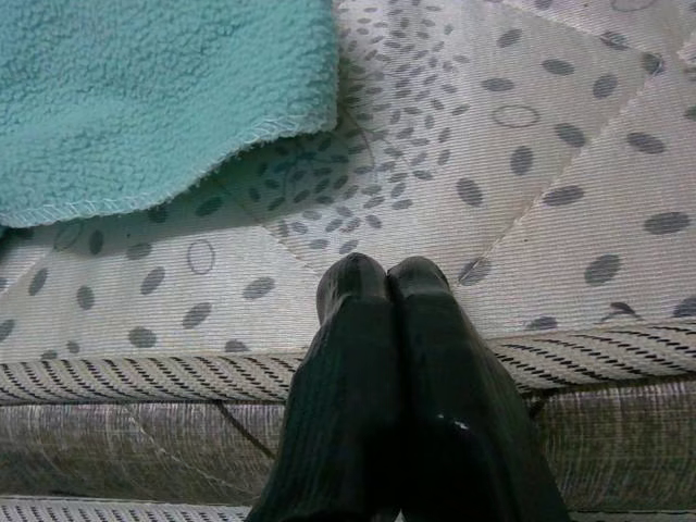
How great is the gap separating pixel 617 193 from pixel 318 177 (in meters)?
0.076

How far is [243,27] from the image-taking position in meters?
0.112

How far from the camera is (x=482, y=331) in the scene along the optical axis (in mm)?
99

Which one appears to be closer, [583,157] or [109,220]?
[583,157]

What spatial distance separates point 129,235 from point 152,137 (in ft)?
0.096

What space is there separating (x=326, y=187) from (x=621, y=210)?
73 mm

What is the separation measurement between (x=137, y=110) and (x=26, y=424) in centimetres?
9.2

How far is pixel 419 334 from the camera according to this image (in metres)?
0.069

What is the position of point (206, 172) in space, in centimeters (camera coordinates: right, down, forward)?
(-3.6, -2.2, 11.2)

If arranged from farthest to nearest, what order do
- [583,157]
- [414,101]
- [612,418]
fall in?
[414,101], [583,157], [612,418]

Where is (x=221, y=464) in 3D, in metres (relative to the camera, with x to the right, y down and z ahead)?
(-0.033, 0.054, 0.112)

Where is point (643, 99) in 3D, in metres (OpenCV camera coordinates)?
(0.078, -0.041, 0.114)

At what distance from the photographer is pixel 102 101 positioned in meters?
0.130

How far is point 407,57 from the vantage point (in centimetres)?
13.9

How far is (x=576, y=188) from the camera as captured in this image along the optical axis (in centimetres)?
10.7

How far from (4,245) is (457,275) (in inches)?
5.54

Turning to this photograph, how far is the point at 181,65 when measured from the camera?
120mm

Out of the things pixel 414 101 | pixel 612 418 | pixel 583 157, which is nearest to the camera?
pixel 612 418

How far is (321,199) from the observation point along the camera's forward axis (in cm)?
12.2

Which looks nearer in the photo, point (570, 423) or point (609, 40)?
point (570, 423)

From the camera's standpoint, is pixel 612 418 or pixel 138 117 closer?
pixel 612 418

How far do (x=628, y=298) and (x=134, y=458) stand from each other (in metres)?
0.128

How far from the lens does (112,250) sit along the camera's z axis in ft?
0.417
